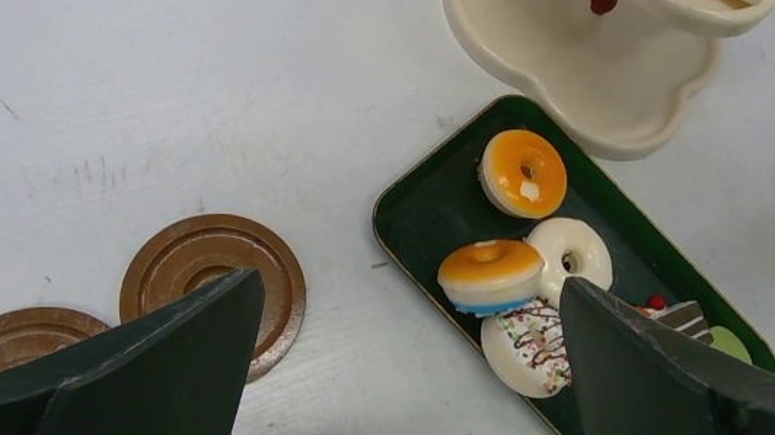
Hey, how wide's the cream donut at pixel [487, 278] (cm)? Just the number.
6.5
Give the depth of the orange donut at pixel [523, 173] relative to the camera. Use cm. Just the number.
42.4
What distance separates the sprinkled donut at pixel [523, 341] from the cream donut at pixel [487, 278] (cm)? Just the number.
4.5
